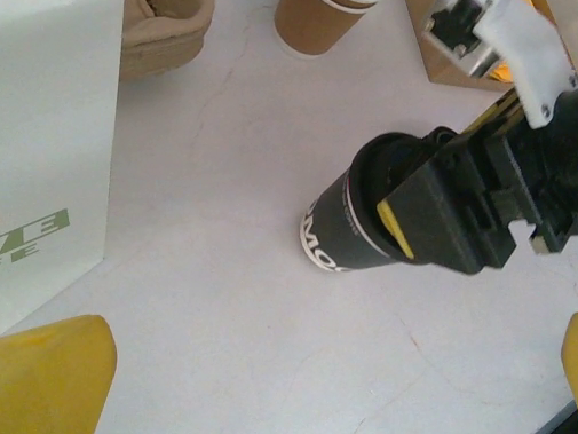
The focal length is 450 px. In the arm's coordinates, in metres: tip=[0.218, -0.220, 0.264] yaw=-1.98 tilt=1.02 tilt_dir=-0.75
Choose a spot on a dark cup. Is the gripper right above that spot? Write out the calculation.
Dark cup: at (348, 230)
Spot straight below the gripper: (157, 383)
Gap right in the picture ≈ 0.089 m
Gap up in the picture ≈ 0.087 m
Picture right, in the arm's axes = (cos(yaw), sin(yaw)) = (cos(-1.98), sin(-1.98)) = (-0.398, -0.917)
Picture up, in the arm's axes = (-sin(yaw), cos(yaw)) = (0.917, -0.398)
Move = gap right × picture right + gap up × picture up = 0.089 × (-0.398, -0.917) + 0.087 × (0.917, -0.398) = (0.044, -0.116) m
Target = tip + move = (0.218, -0.220) + (0.044, -0.116) = (0.262, -0.336) m
Length of the move = √(0.044² + (-0.116)²) = 0.124 m
Lined up (within 0.02 m)? 0.124 ≥ 0.02, so no
